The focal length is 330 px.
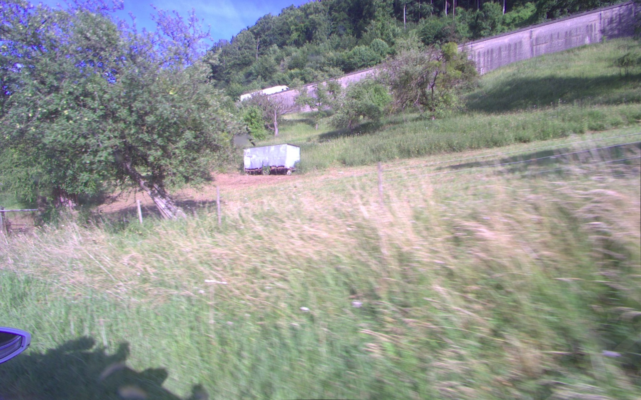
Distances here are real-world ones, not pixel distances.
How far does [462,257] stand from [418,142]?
2285cm

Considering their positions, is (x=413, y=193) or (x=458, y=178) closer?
(x=413, y=193)

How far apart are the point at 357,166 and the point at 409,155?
419cm

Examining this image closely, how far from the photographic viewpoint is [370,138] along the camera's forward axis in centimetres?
3142

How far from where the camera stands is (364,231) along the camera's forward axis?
16.5ft

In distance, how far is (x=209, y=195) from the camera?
21671 mm

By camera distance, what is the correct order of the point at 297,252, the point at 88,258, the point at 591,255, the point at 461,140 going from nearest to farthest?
1. the point at 591,255
2. the point at 297,252
3. the point at 88,258
4. the point at 461,140

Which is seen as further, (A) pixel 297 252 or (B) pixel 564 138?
(B) pixel 564 138

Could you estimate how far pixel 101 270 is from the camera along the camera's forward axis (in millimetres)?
5608

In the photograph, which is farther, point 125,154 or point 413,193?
point 413,193

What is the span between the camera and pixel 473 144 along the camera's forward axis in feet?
74.7

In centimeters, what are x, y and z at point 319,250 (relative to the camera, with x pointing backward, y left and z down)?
(-416, 2, 54)

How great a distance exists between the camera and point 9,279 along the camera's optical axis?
5.75 meters

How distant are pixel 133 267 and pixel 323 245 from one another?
3.25 meters

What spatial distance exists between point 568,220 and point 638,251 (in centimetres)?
131

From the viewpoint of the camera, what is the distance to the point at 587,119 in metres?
19.8

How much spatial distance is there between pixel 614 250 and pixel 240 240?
494 centimetres

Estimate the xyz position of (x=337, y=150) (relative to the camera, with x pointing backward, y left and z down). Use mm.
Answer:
(-31398, -1605, -5110)

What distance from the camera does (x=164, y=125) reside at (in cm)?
862

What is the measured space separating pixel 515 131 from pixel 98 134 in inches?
937

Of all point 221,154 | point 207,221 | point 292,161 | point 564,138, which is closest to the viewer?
point 207,221

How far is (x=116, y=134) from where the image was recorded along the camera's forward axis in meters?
7.33

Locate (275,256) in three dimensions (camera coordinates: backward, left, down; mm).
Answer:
(-4739, 651, 707)
